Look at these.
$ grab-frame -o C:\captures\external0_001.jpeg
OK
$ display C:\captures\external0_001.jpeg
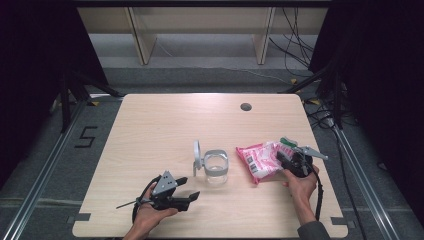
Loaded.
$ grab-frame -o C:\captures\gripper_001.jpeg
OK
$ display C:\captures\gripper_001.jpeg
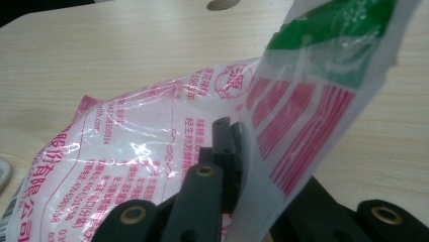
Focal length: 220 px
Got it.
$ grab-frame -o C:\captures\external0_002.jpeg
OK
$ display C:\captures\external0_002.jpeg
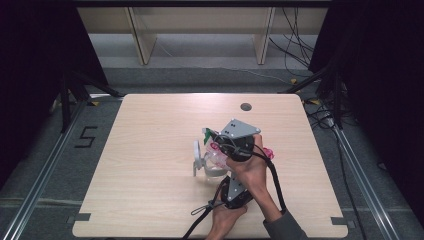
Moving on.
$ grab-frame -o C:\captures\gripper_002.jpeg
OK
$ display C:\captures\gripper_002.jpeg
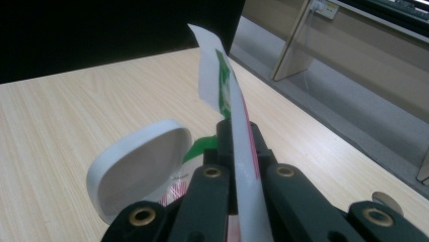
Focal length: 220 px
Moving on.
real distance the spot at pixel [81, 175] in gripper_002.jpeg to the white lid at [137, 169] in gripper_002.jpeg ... 8 in
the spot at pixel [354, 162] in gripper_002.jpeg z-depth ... 17 in
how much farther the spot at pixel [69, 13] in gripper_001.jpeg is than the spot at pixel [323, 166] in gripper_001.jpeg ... 13 in
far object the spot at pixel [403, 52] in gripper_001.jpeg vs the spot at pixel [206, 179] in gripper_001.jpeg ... The spot at pixel [403, 52] in gripper_001.jpeg
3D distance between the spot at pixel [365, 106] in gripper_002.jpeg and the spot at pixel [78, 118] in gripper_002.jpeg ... 87 in
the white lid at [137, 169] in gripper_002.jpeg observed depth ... 5 in
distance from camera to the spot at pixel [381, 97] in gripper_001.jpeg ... 6 in
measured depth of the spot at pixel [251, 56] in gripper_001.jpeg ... 9 in
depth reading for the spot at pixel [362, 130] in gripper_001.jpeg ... 6 in
